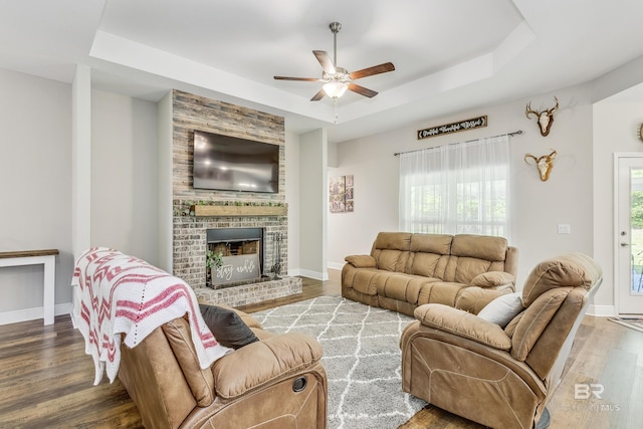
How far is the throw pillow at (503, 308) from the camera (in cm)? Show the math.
Opposite edges: (488, 322), (519, 292)
Real size: about 25.7 cm
Size in the image = sqrt((519 - 488)^2 + (322 - 292)^2) = 43 px
Focal length: about 330 px
Distance from the camera = focal length * real size / size in the image = 330 * 25.7 / 43 = 197.2 cm
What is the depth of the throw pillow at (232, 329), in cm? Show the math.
Opposite edges: (203, 303), (242, 347)
Real size: about 27.5 cm
Size in the image = sqrt((242 - 203)^2 + (347 - 303)^2) = 59 px
Distance from the camera = focal length * real size / size in the image = 330 * 27.5 / 59 = 153.8 cm
